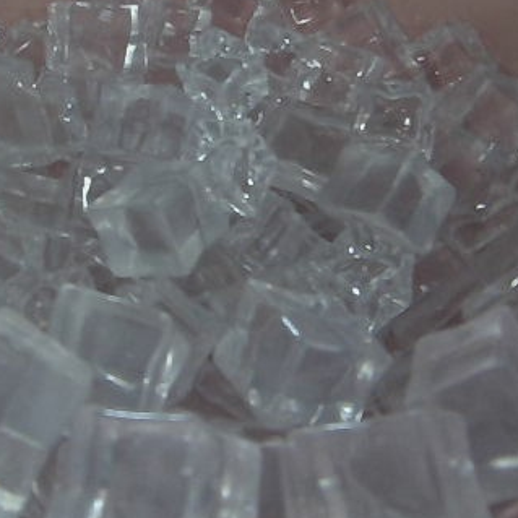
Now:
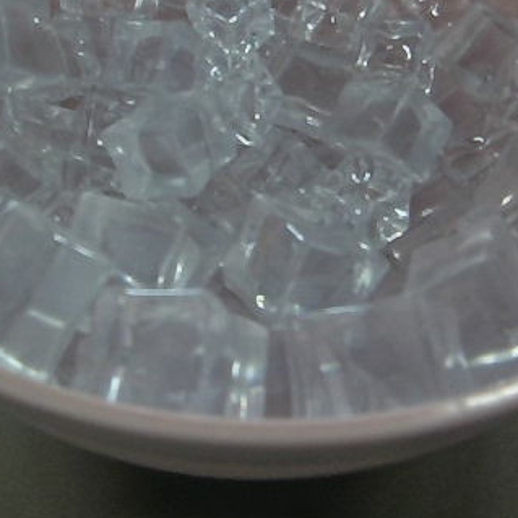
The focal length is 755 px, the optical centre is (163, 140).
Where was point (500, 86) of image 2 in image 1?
[505, 152]
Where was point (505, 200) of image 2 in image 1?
[514, 283]
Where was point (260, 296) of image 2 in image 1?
[254, 390]
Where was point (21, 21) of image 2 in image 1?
[3, 88]
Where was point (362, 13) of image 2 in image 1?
[360, 73]
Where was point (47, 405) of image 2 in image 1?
out of view
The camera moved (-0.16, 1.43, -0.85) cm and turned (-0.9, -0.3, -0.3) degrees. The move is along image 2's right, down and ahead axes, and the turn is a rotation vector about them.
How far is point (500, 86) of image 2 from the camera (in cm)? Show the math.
Match in image 1: (505, 152)
Lens distortion: small
Corrected for the turn = (505, 152) rotated by (0.9, 0.3, 0.3) degrees = (510, 142)
Shift in y = 142 - 86 = 56 px
Pixels from centre = 142 - 140 = 2 px
Depth = (focal length * move down - pixels from centre * move ahead) / shift = (755 * 1.43 - 2 * (-0.85)) / 56 = (1079.65 - (-1.7)) / 56 = 1081.35 / 56 = 19.3 cm
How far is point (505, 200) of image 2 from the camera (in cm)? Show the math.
Match in image 1: (514, 283)
Lens distortion: small
Corrected for the turn = (514, 283) rotated by (0.9, 0.3, 0.3) degrees = (517, 273)
Shift in y = 273 - 200 = 73 px
Pixels from centre = 273 - 140 = 133 px
Depth = (focal length * move down - pixels from centre * move ahead) / shift = (755 * 1.43 - 133 * (-0.85)) / 73 = (1079.65 - (-113.05)) / 73 = 1192.7 / 73 = 16.3 cm
